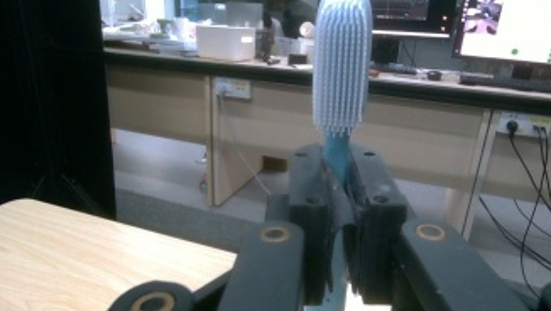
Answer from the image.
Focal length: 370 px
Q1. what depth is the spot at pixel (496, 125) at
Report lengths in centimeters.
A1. 129.8 cm.

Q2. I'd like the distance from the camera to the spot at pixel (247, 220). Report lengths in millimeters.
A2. 1776 mm.

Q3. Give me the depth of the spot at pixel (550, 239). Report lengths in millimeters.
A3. 1654 mm.

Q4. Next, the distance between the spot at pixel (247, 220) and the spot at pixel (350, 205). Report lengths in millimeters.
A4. 1723 mm.

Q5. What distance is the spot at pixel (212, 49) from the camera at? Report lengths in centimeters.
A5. 161.9 cm.

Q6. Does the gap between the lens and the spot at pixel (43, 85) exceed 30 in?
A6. Yes.

